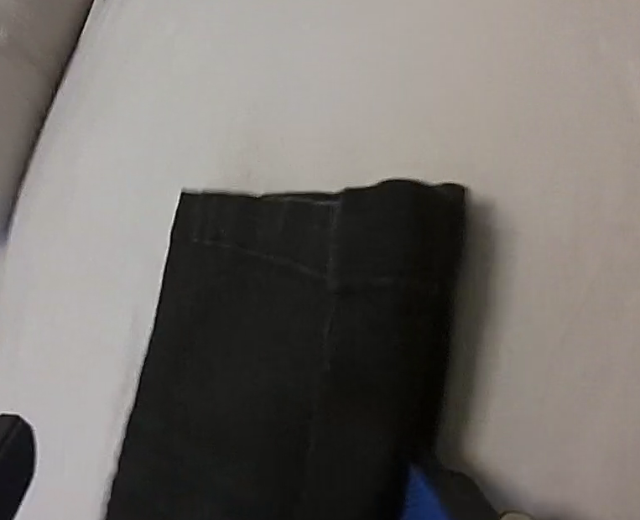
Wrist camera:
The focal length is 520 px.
Pixel (209, 99) is it farther from camera than pixel (358, 153)?
Yes

What's the range from the camera to pixel (542, 70), in centimeters?
Around 15.7 centimeters

Compute the depth of pixel (235, 123) in camera coordinates. (in centimeters)
Around 29.5 centimeters

Which is further into the scene, pixel (308, 7) or pixel (25, 210)?
Pixel (25, 210)

Give me the range from the camera to pixel (3, 277). (in centimeters)
Around 71.9 centimeters

Estimate the true distance between pixel (358, 153) and pixel (235, 123). (in centimeters)
Around 11.0 centimeters

